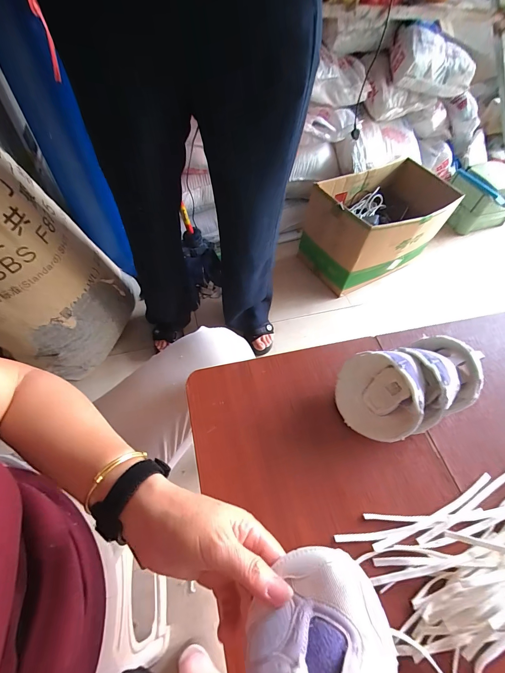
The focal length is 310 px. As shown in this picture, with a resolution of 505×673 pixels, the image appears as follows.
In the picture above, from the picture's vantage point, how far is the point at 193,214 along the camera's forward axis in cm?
122.2

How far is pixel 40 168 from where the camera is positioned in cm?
112.8

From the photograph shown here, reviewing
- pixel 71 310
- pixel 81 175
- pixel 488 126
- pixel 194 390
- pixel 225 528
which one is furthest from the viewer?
pixel 488 126

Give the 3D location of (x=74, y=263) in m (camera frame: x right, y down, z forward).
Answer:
(-0.446, -0.183, 0.765)

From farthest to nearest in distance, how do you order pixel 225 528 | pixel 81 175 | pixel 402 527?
1. pixel 81 175
2. pixel 402 527
3. pixel 225 528

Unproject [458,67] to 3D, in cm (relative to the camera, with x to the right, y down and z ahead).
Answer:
(76.3, -99.8, 113.7)

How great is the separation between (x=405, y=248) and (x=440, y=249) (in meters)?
0.456

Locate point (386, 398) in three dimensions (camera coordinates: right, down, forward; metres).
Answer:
(0.169, 0.078, 0.385)

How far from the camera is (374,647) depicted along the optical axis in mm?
191

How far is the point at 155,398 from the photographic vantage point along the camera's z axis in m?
0.446

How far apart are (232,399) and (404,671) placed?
0.984ft

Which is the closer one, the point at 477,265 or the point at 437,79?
the point at 437,79

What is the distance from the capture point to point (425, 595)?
0.300m

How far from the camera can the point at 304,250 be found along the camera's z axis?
1304 millimetres

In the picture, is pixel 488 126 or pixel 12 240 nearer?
pixel 12 240

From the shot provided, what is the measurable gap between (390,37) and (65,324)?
1460 millimetres

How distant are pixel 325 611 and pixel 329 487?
6.19 inches

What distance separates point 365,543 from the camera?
32.3 centimetres

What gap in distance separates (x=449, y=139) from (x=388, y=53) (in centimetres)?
54.3

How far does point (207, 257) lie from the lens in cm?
126.4

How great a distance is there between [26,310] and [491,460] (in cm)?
93.2

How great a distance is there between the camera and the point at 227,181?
622mm

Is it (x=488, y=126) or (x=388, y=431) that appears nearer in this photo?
(x=388, y=431)
